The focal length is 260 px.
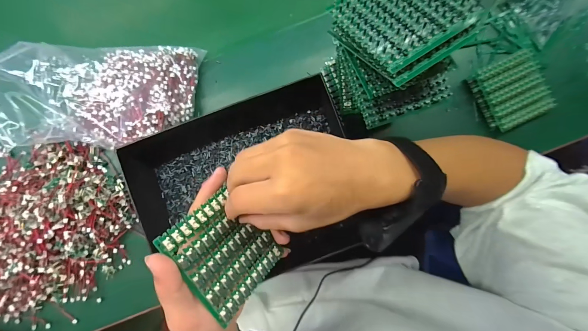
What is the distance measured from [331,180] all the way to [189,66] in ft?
0.929

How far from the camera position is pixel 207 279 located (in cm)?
20.0

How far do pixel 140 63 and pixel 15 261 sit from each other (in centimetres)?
29.0

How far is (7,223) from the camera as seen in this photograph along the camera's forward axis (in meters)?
0.321

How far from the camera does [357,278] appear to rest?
428mm

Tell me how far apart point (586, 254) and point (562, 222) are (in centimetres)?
2.6

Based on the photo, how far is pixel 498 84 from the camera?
1.119 ft

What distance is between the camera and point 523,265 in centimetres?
21.6

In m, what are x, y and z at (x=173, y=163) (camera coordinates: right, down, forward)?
(-0.150, -0.003, 0.321)

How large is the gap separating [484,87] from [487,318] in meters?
0.278

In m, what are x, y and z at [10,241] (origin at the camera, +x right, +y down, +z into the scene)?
(-0.345, 0.092, 0.315)

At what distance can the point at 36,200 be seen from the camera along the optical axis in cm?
32.6

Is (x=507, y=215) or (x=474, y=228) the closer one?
(x=507, y=215)

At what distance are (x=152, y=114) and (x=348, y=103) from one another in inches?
9.29

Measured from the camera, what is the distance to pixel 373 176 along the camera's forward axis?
188mm

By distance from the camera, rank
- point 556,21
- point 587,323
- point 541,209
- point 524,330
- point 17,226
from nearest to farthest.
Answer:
point 587,323, point 524,330, point 541,209, point 17,226, point 556,21

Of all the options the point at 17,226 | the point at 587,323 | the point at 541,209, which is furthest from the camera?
the point at 17,226

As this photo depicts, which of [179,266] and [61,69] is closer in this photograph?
[179,266]

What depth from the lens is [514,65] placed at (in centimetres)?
34.2

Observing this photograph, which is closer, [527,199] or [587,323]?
[587,323]

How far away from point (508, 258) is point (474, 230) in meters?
0.051

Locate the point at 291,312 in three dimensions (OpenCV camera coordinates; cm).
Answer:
(-0.5, 26.3, 46.4)

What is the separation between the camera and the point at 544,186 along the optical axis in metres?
0.240
